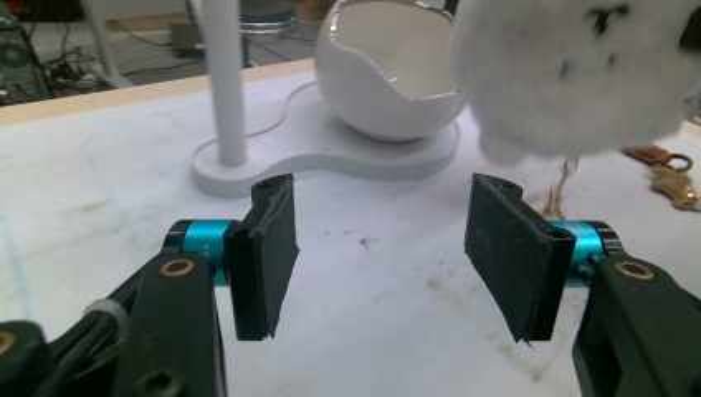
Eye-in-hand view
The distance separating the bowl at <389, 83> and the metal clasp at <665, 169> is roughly 309 millimeters.
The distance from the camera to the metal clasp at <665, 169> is 354 millimeters.
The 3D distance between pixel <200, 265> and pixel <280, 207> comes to 26 millimeters.
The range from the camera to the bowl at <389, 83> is 248 millimeters.
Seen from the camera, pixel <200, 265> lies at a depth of 69 millimeters.
